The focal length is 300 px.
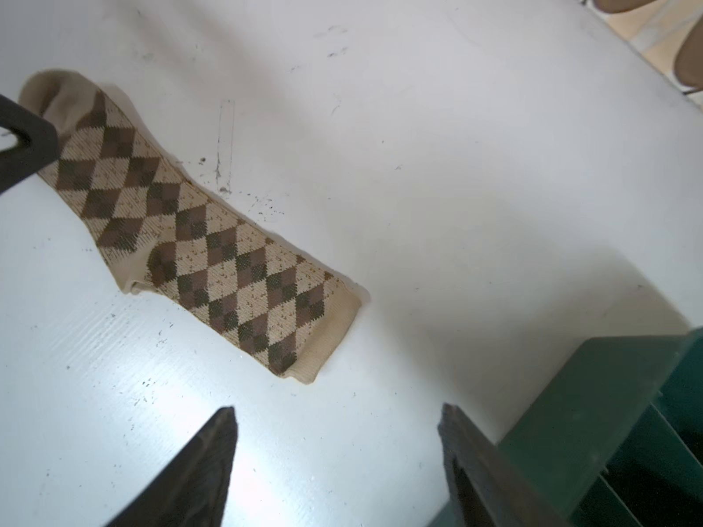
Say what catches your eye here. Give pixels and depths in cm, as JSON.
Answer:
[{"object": "green plastic tray", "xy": [618, 388], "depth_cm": 21.1}]

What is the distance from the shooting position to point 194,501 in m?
0.079

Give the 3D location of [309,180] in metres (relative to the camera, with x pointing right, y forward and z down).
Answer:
(-0.038, 0.265, -0.071)

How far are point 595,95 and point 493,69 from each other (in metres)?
0.120

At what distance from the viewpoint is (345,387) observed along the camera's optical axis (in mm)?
242

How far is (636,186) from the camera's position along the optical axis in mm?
323

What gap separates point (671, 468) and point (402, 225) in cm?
25.4

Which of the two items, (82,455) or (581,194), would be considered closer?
(82,455)

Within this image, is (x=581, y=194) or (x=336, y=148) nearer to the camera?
(x=336, y=148)

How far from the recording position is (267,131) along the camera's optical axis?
0.266 meters

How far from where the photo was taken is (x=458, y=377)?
0.845ft

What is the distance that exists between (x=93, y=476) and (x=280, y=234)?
0.692ft

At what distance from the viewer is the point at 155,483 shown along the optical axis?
6.9 centimetres

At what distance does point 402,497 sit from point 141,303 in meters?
0.249

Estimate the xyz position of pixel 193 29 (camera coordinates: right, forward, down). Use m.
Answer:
(-0.151, 0.271, -0.210)

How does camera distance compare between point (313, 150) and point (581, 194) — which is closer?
point (313, 150)

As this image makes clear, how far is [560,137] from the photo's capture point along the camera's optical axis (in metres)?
0.318

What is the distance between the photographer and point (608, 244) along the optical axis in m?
0.305
